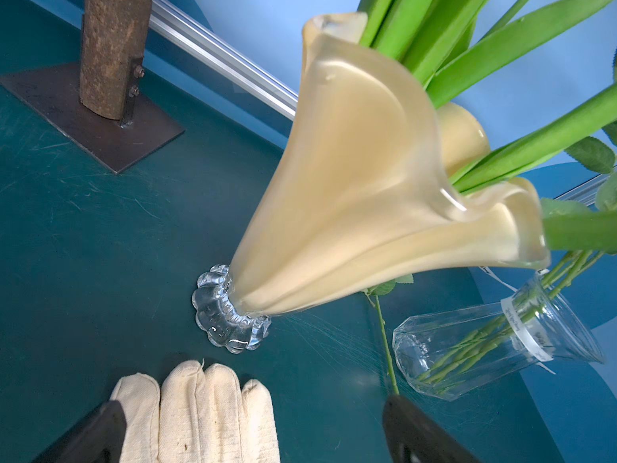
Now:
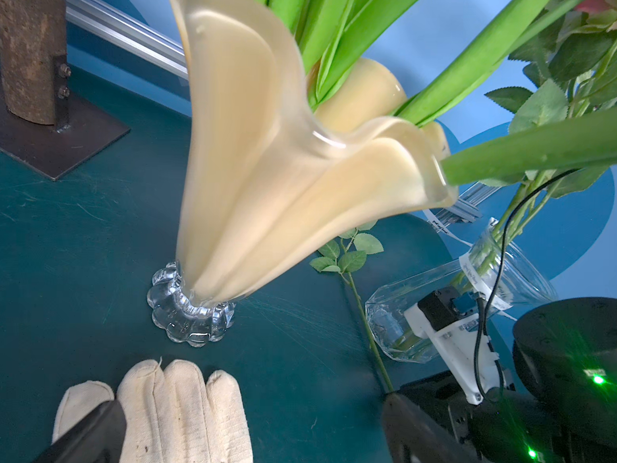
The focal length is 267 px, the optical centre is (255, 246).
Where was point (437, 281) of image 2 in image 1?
[475, 321]
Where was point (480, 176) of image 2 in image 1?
[583, 247]
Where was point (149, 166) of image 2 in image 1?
[199, 168]
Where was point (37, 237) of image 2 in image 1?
[99, 227]
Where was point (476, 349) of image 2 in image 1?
moved
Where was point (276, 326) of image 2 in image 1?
[307, 343]
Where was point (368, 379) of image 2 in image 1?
hidden
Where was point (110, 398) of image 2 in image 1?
[156, 392]
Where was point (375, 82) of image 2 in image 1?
[459, 126]
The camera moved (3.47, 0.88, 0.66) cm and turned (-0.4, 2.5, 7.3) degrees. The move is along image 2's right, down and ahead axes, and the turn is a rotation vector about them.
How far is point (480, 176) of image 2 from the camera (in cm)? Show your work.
Same point in image 1: (583, 247)
Lens distortion: small
Without the rotation = (583, 247) rotated by (0.4, -2.5, -7.3) degrees = (553, 206)
Disparity in x = 553 - 480 = 73 px
Pixels from centre = 553 - 255 = 298 px
Depth = (focal length * move right - pixels from centre * move ahead) / disparity = (267 * 3.47 - 298 * 0.66) / 73 = (926.49 - 196.68) / 73 = 729.81 / 73 = 10.0 cm
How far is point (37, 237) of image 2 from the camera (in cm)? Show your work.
Same point in image 1: (99, 227)
Lens distortion: small
Without the rotation = (99, 227) rotated by (0.4, -2.5, -7.3) degrees = (82, 246)
Disparity in x = 82 - 37 = 45 px
Pixels from centre = 82 - 255 = -173 px
Depth = (focal length * move right - pixels from centre * move ahead) / disparity = (267 * 3.47 - (-173) * 0.66) / 45 = (926.49 - (-114.18)) / 45 = 1040.67 / 45 = 23.1 cm
